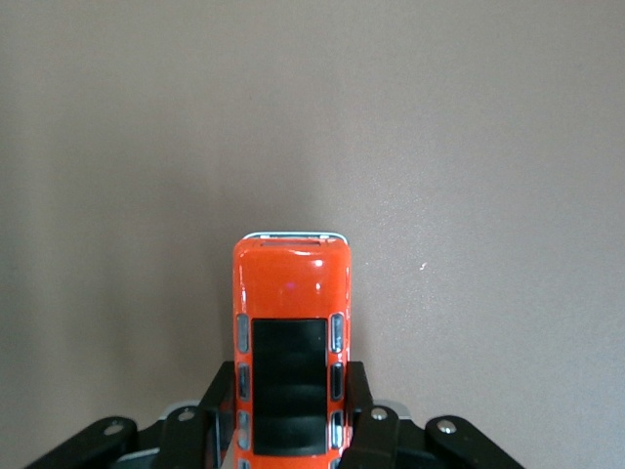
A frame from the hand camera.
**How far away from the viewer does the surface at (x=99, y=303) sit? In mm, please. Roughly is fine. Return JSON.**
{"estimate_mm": 188}

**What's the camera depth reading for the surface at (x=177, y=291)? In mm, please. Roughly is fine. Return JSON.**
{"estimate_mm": 188}

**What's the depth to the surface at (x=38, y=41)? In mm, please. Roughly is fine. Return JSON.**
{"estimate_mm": 189}

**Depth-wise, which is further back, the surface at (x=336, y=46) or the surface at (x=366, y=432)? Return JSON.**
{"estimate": "surface at (x=336, y=46)"}

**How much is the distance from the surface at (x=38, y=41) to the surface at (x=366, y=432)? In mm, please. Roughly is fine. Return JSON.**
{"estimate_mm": 233}

